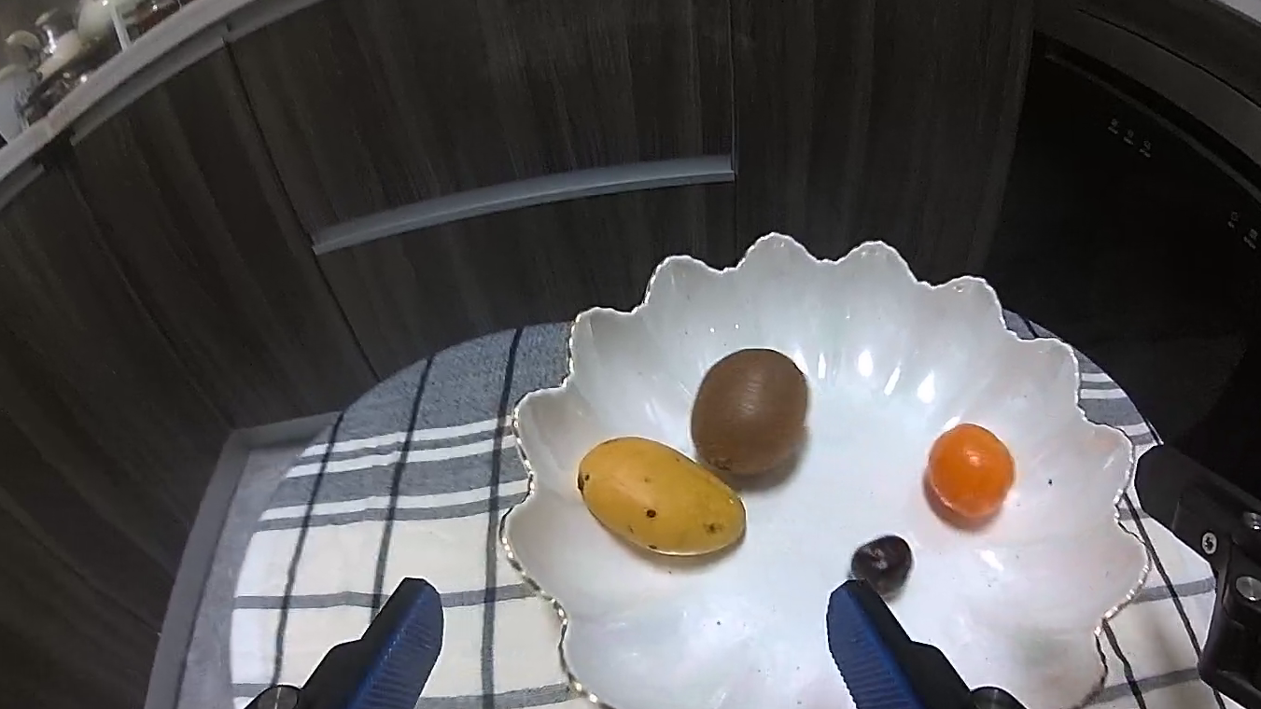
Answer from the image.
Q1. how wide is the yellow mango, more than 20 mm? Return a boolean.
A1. true

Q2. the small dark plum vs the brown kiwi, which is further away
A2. the brown kiwi

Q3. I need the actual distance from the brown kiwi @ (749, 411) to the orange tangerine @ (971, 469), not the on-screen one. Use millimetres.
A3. 109 mm

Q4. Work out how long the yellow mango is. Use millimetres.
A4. 80 mm

